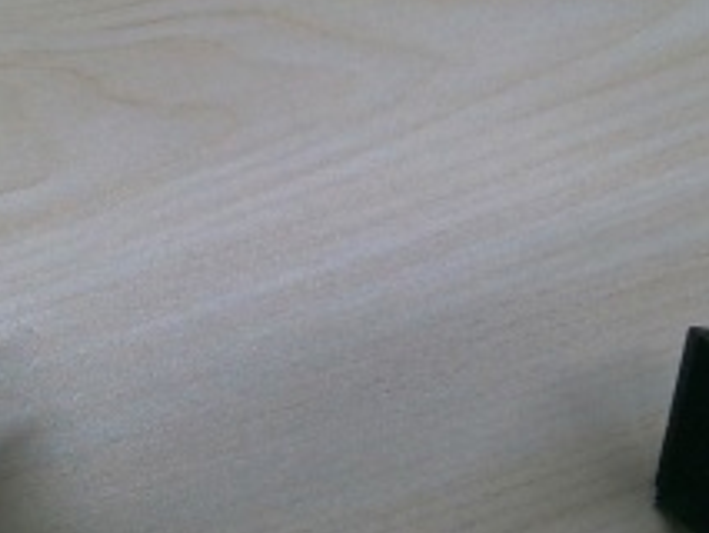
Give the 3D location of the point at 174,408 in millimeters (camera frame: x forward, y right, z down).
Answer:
(98, -25, 20)

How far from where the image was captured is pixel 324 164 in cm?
12.3

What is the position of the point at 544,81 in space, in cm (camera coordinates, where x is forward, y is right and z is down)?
(13.8, 3.3, -3.3)

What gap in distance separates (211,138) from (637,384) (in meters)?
0.077

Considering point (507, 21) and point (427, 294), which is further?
point (507, 21)

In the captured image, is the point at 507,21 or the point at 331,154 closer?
the point at 331,154

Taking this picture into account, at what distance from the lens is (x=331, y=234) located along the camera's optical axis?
0.116 m

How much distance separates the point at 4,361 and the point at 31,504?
0.072 feet

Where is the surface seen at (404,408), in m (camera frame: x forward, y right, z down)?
(0.103, 0.007, 0.020)

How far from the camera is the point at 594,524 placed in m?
0.098

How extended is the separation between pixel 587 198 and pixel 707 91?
3.5 centimetres

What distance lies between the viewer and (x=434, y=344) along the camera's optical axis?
4.27 inches

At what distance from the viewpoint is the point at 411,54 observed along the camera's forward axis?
0.451ft

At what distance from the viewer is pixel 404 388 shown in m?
0.104

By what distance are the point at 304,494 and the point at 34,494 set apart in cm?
3.6

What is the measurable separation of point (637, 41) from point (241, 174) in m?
0.079

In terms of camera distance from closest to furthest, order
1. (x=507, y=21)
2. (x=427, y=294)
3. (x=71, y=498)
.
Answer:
(x=71, y=498), (x=427, y=294), (x=507, y=21)

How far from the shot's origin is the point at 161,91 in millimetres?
127

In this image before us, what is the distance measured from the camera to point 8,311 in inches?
4.02

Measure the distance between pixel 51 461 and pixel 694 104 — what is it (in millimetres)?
123

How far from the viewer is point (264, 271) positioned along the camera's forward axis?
11.1 centimetres

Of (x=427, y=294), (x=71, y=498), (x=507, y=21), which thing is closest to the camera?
(x=71, y=498)
